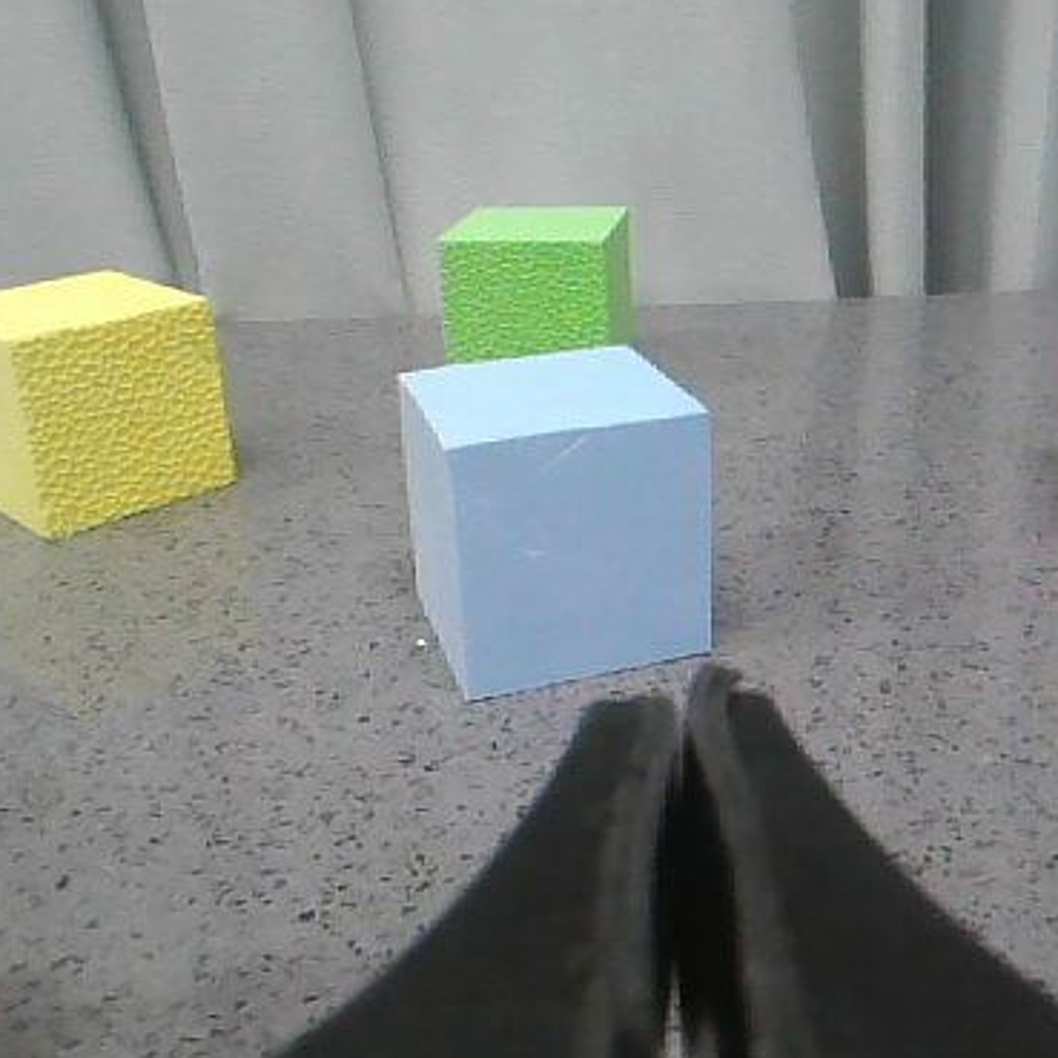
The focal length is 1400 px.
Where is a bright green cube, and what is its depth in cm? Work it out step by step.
Position in the image: (537, 279)
Edge pixels: (442, 286), (628, 274)
Apparent size = sqrt((628 - 442)^2 + (286 - 274)^2) = 186 px
Real size ≈ 6.8 cm
Depth = focal length * real size / apparent size = 1400 * 6.8 / 186 = 51.2 cm
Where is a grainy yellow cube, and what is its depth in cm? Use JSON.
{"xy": [84, 408], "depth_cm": 40.4}
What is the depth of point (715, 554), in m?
0.386
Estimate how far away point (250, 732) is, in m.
0.306
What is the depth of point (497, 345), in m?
0.509
